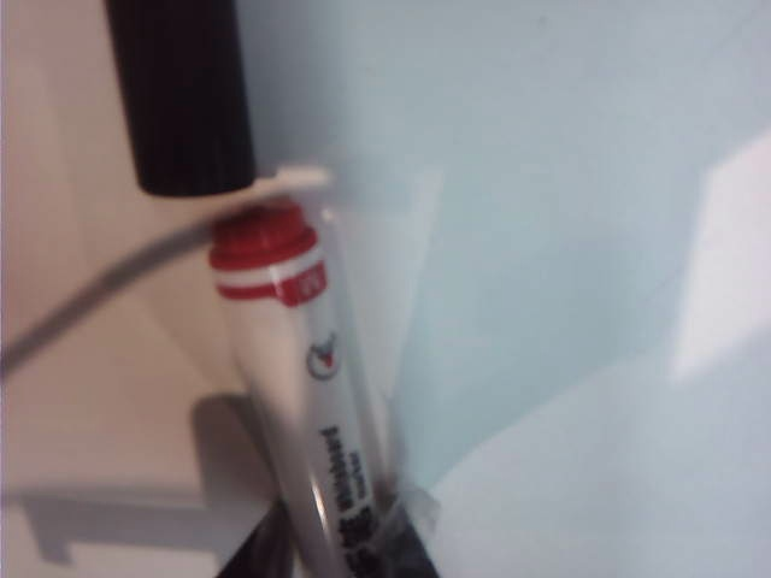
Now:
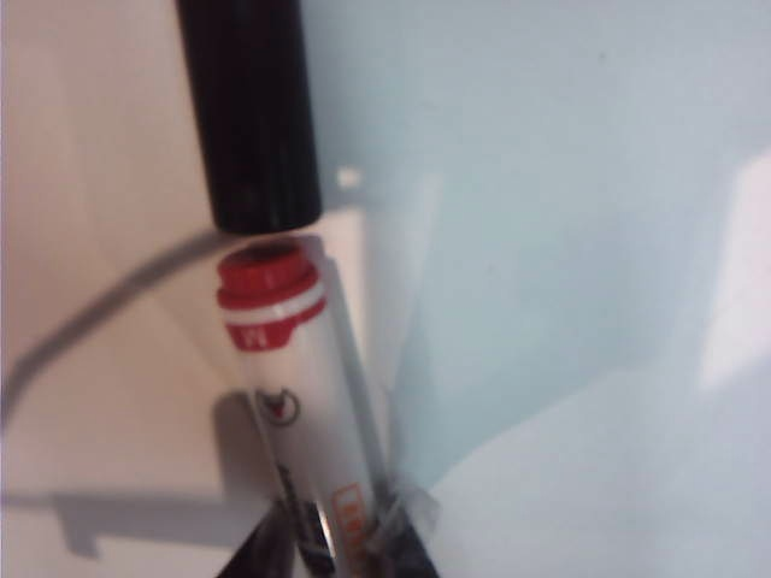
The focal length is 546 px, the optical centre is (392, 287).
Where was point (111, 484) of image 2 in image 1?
[85, 487]
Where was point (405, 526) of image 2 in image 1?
on the gripper
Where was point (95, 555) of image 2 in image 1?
[69, 561]
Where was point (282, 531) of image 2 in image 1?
on the gripper
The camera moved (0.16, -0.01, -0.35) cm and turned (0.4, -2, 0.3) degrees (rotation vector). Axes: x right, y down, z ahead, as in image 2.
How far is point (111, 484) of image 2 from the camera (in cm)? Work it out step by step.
In image 1: (85, 487)
Lens distortion: small
With the camera's turn undone = (85, 487) rotated by (-0.4, 2, -0.3) degrees = (110, 489)
Shift in y = 489 - 484 = 5 px, too small to triangulate
Estimated depth ≈ 11.3 cm
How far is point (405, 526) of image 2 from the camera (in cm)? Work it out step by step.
In image 1: it moves with the camera, so can't triangulate
Estimated depth ≈ 8.6 cm
